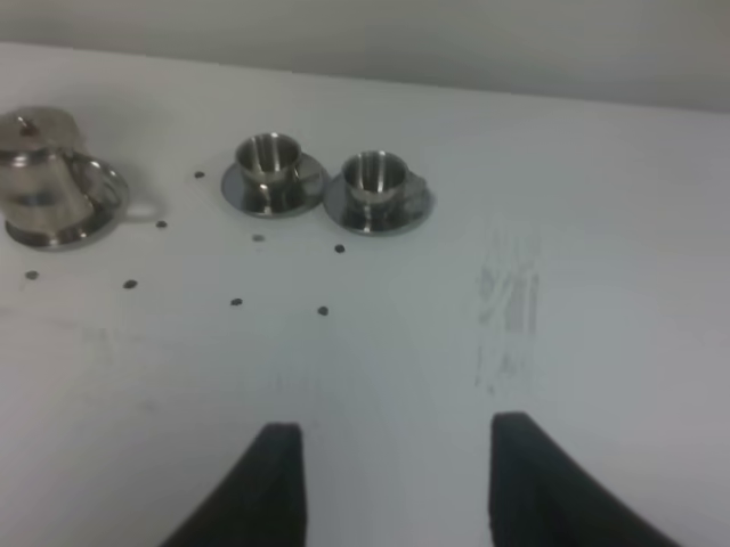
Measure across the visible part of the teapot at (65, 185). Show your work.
Actual size ≈ 10.7 cm
Edge pixels: (65, 112), (65, 245)
Size in pixels = 245 - 112 = 133 px
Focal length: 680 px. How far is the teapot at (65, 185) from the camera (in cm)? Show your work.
Depth = focal length · actual size / size in pixels = 680 · 10.7 / 133 = 54.7 cm
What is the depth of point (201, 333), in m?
0.508
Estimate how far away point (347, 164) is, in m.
0.593
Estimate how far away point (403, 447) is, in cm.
44.0
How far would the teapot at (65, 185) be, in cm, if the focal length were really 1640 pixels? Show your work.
Depth = focal length · actual size / size in pixels = 1640 · 10.7 / 133 = 131.9 cm
